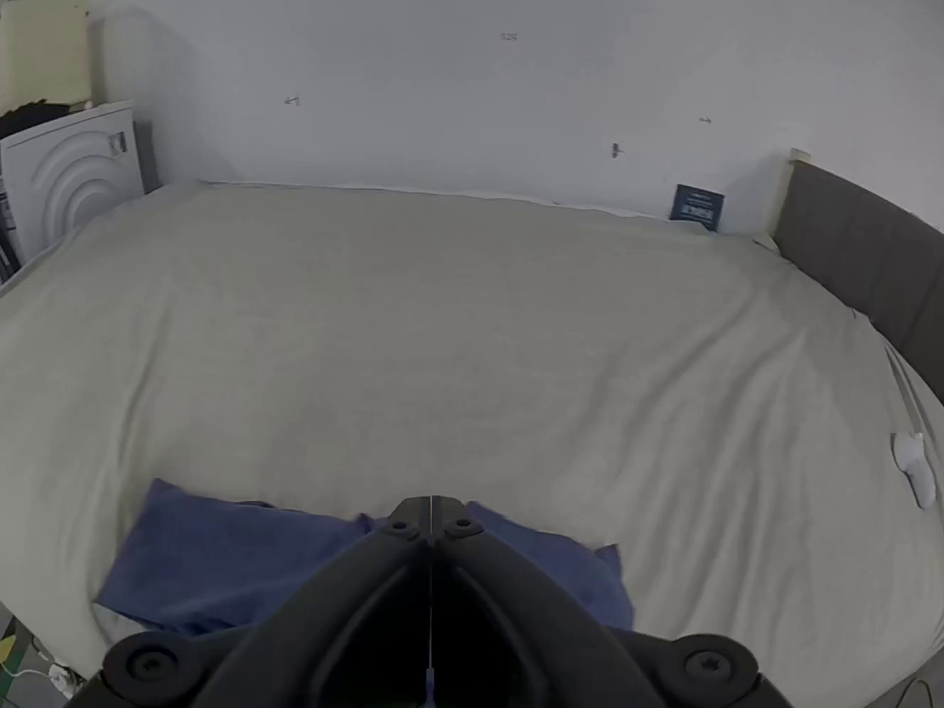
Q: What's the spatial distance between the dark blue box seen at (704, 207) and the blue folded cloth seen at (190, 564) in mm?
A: Approx. 1446 millimeters
